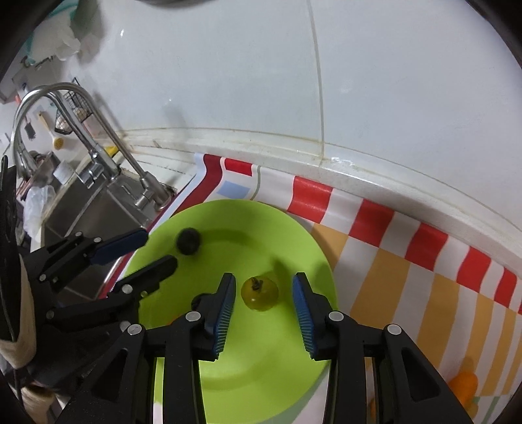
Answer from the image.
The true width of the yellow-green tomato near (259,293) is 3.0 cm.
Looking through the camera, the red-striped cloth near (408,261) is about 15.4 cm away.
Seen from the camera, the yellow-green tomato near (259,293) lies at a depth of 14.7 cm.
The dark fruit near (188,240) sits 17.9 cm from the camera.
